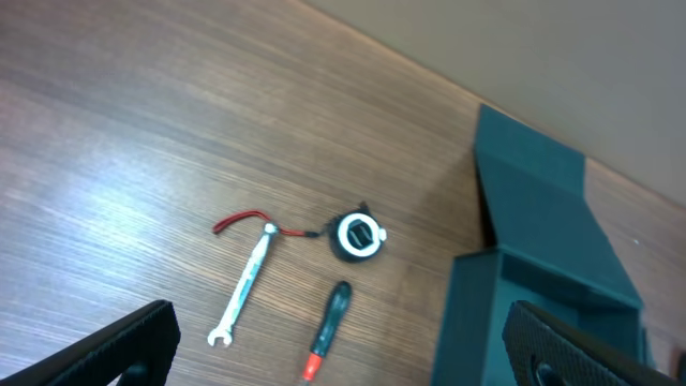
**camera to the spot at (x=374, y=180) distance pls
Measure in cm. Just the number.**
42.9

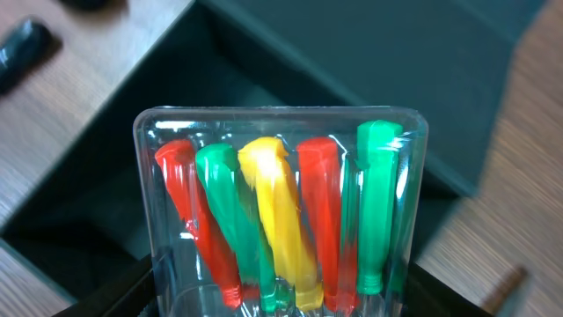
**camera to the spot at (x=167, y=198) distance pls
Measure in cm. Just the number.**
7.2

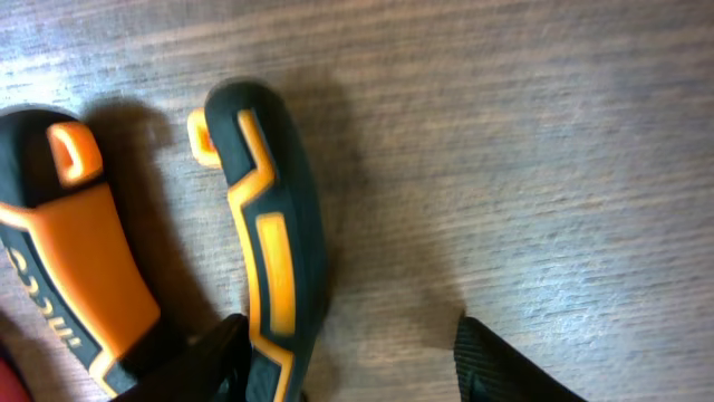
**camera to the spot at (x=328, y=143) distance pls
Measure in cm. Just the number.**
8.3

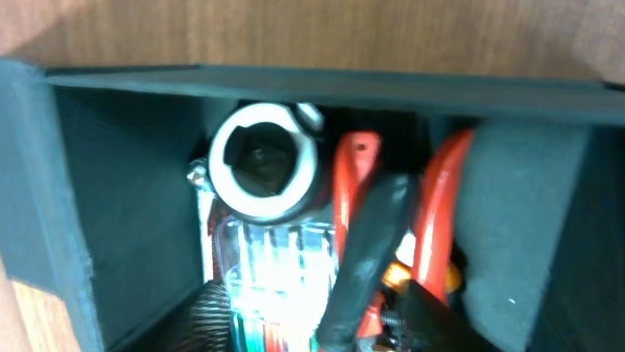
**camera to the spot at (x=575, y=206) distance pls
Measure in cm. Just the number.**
13.6

